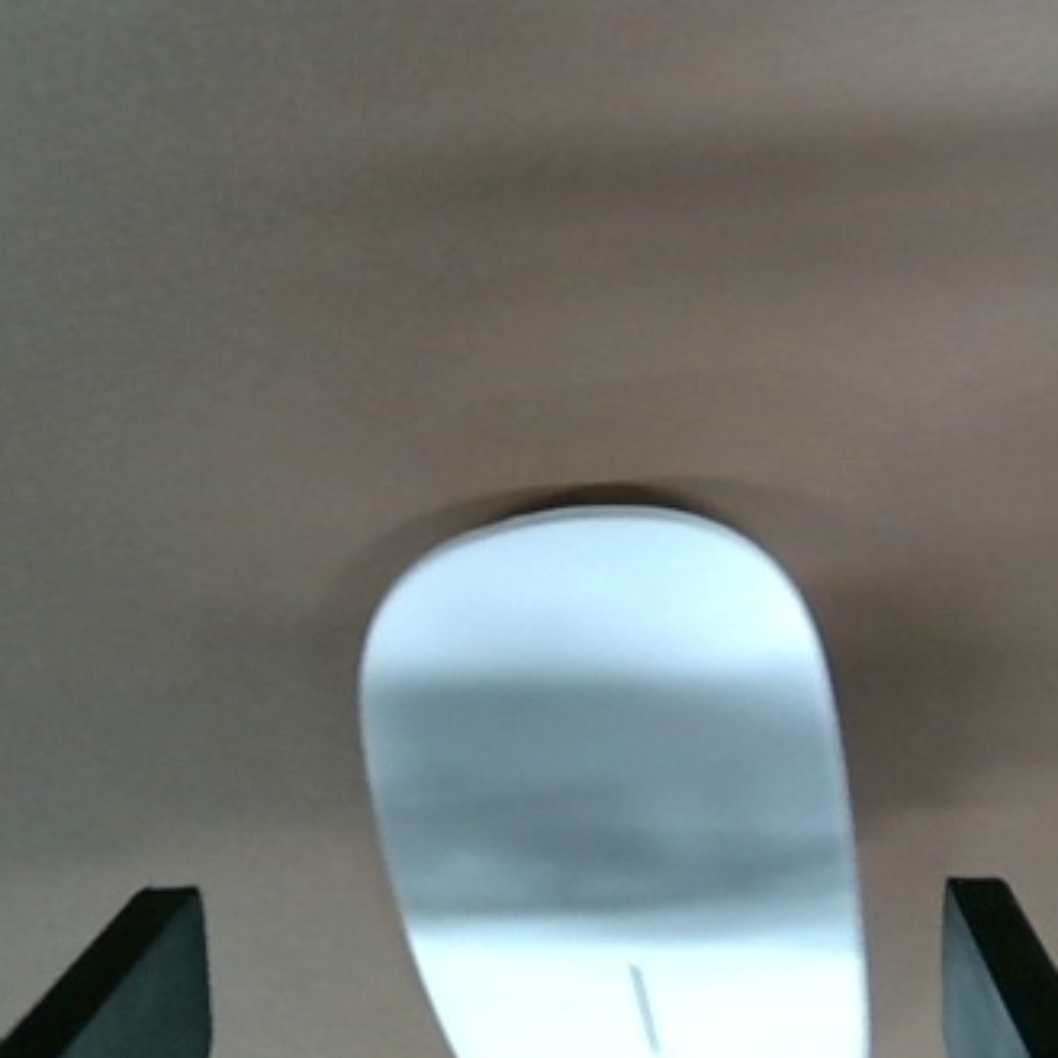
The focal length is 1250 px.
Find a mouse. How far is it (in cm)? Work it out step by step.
Pixel: (596, 693)
Opposite edges: (383, 852), (845, 790)
Size in the image = √((845 - 383)² + (852 - 790)²) = 466 px
Real size ≈ 5.9 cm
Depth = focal length · real size / size in the image = 1250 · 5.9 / 466 = 15.8 cm
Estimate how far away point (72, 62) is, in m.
0.128
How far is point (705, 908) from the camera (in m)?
0.161
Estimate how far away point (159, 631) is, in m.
0.161
